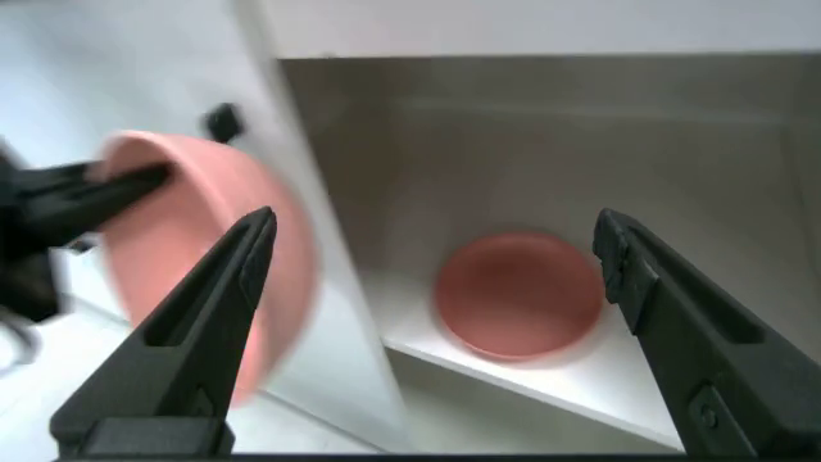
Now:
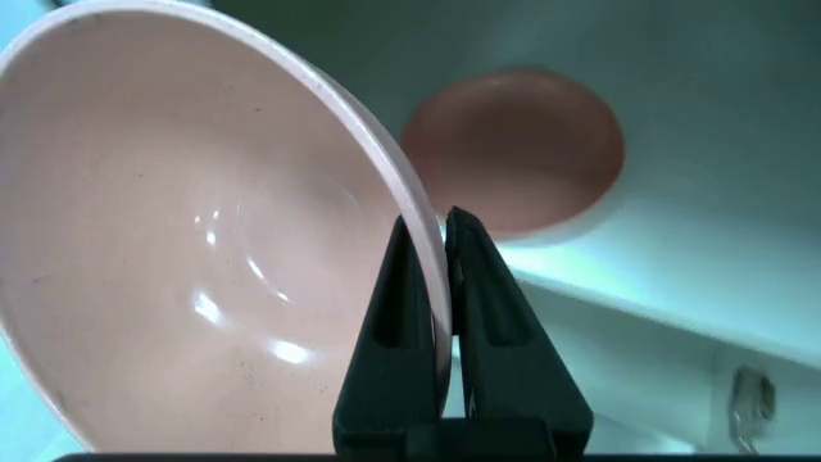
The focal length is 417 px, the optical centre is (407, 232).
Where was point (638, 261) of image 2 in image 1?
[615, 386]
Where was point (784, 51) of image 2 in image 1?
[723, 231]
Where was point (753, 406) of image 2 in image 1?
out of view
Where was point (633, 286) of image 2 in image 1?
[611, 407]
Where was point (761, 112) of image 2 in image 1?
[707, 276]
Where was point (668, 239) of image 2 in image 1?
[638, 370]
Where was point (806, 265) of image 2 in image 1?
hidden
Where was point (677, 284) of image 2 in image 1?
[645, 407]
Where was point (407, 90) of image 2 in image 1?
[441, 238]
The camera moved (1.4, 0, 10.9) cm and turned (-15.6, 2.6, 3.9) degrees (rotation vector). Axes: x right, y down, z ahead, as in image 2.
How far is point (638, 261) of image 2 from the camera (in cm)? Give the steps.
Match in image 1: (615, 386)
Lens distortion: small
Without the rotation = (615, 386) rotated by (15.6, -2.6, -3.9) degrees = (587, 252)
Shift in x = 587 - 638 = -51 px
Pixels from centre = 587 - 407 = 180 px
Depth = (focal length × move right - pixels from centre × move ahead) / shift = (417 × 1.4 - 180 × 10.9) / (-51) = (583.8 - 1962) / (-51) = -1378.2 / (-51) = 27.0 cm
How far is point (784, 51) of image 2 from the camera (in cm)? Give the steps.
Match in image 1: (723, 231)
Lens distortion: small
Without the rotation = (723, 231) rotated by (15.6, -2.6, -3.9) degrees = (703, 95)
Shift in x = 703 - 784 = -81 px
Pixels from centre = 703 - 407 = 296 px
Depth = (focal length × move right - pixels from centre × move ahead) / shift = (417 × 1.4 - 296 × 10.9) / (-81) = (583.8 - 3226.4) / (-81) = -2642.6 / (-81) = 32.6 cm
